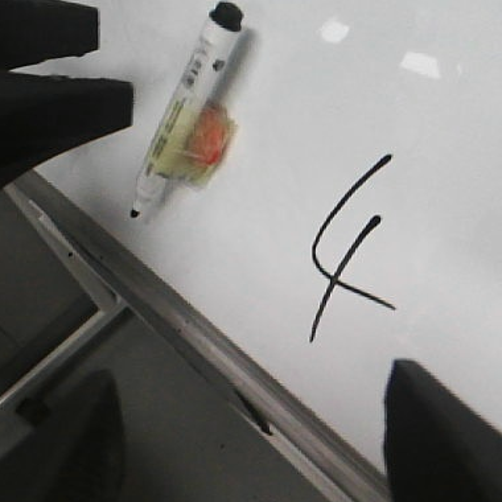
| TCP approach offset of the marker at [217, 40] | 21 cm |
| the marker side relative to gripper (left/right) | Left |
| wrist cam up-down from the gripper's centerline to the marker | Up 5 cm |
